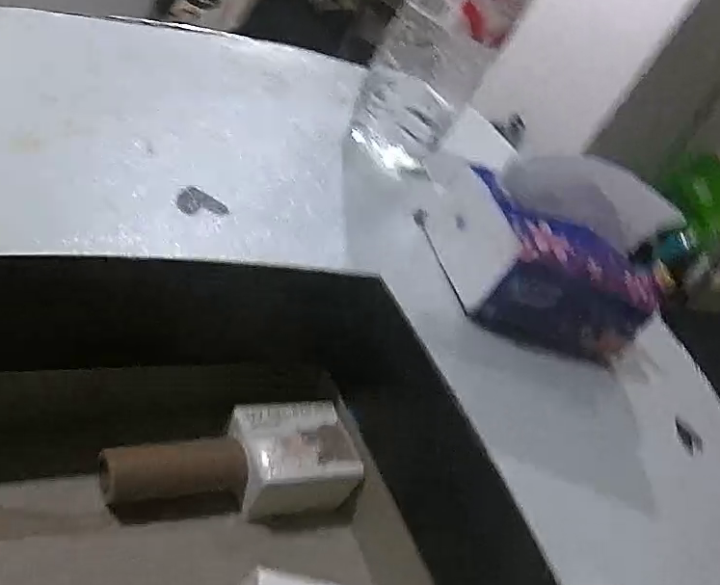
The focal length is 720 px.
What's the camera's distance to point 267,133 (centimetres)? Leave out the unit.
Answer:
44.8
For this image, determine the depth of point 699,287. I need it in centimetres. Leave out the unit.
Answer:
155.1
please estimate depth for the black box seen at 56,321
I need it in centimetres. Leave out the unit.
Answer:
19.0
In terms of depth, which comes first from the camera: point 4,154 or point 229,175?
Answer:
point 4,154
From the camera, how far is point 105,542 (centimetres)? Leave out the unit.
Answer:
19.1
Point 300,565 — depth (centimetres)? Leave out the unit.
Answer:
21.7
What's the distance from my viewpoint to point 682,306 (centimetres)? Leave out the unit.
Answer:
157.4
